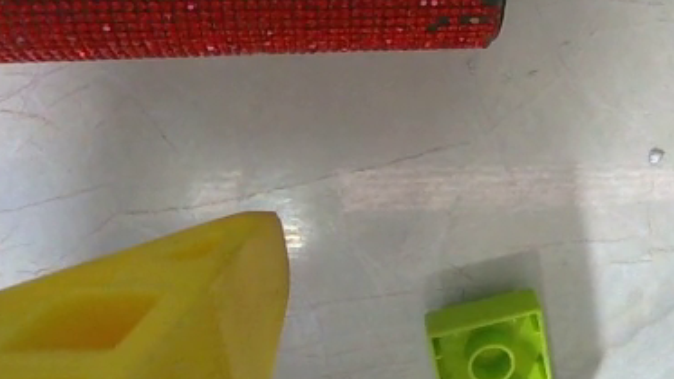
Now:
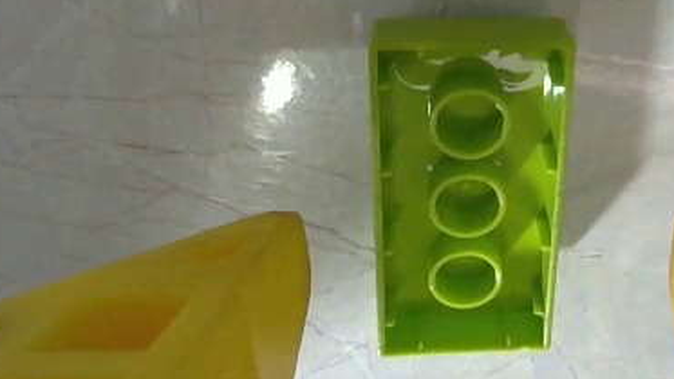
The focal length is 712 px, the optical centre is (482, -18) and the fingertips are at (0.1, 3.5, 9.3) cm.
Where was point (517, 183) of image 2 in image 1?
out of view
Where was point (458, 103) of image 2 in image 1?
[481, 356]
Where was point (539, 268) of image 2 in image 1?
out of view
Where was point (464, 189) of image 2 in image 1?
out of view
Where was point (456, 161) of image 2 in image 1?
out of view
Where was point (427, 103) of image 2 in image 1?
[464, 359]
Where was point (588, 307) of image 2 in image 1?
out of view
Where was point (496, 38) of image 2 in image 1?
[496, 314]
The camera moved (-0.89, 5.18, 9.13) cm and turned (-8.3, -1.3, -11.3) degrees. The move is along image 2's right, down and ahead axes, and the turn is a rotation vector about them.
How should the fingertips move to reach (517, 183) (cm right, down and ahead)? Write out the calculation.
In image 1: out of view, so can't triangulate
Depth ≈ 12.2 cm
Right of the camera = (x - centre x) · depth / focal length = (517 - 482) · 12.2 / 712 = 0.6 cm
Down from the camera = (y - centre y) · depth / focal length = (183 - (-18)) · 12.2 / 712 = 3.4 cm
Offset = (right, down, depth) - fingertips = (0.6, 3.4, 12.2) - (0.1, 3.5, 9.3) = (0.5, -0.1, 2.9) cm
Between the fingers? no
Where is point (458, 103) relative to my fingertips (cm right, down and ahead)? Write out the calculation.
In image 1: (481, 356)
Lens distortion: small
With the camera's turn undone = (481, 356) rotated by (8.3, 1.3, 11.3) degrees = (438, 228)
Shift in y = 228 - 103 = 125 px
Pixels from centre = 228 - (-18) = 246 px
Depth = (focal length · move down - pixels from centre · move ahead) / shift = (712 · 5.18 - 246 · 9.13) / 125 = (3688.16 - 2245.98) / 125 = 1442.18 / 125 = 11.5 cm
Right of the camera = (x - centre x) · depth / focal length = (458 - 482) · 11.5 / 712 = -0.4 cm
Down from the camera = (y - centre y) · depth / focal length = (103 - (-18)) · 11.5 / 712 = 2.0 cm
Offset = (right, down, depth) - fingertips = (-0.4, 2.0, 11.5) - (0.1, 3.5, 9.3) = (-0.5, -1.5, 2.2) cm
Between the fingers? no
